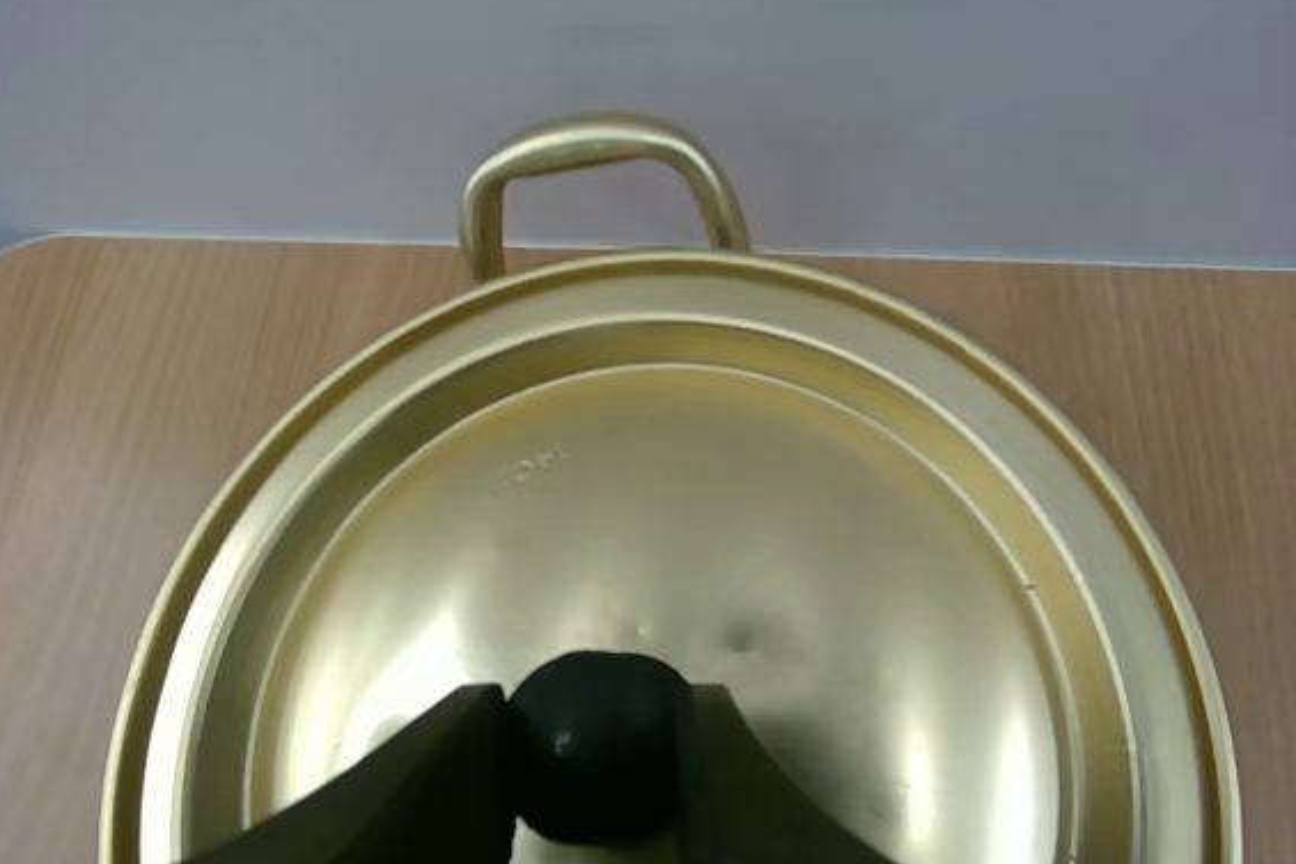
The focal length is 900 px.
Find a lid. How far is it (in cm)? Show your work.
Position in the image: (725, 464)
Edge pixels: (234, 479), (1199, 629)
Size in the image = √((1199 - 234)² + (629 - 479)²) = 977 px
Physical size ≈ 15.6 cm
Distance from the camera = focal length × physical size / size in the image = 900 × 15.6 / 977 = 14.4 cm
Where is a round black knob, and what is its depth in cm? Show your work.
Position in the image: (592, 716)
Edge pixels: (588, 841), (601, 651)
Size in the image = √((601 - 588)² + (841 - 651)²) = 190 px
Physical size ≈ 2.5 cm
Distance from the camera = focal length × physical size / size in the image = 900 × 2.5 / 190 = 11.8 cm
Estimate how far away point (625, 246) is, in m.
0.25
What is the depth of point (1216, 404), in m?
0.22
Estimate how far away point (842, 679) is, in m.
0.14
